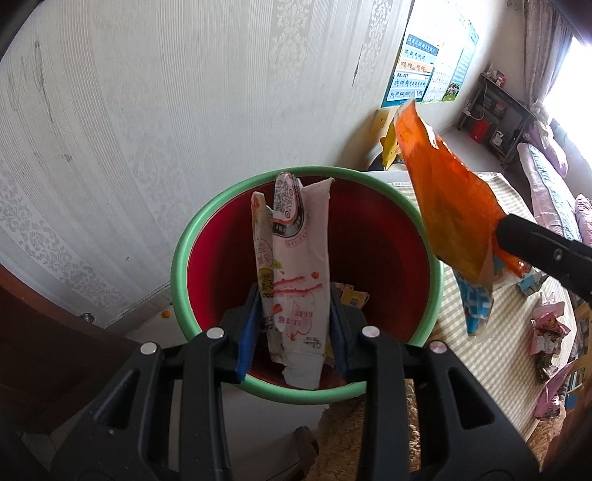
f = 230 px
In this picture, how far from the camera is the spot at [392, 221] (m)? 0.238
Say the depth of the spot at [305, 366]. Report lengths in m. 0.089
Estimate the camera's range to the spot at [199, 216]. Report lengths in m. 0.213
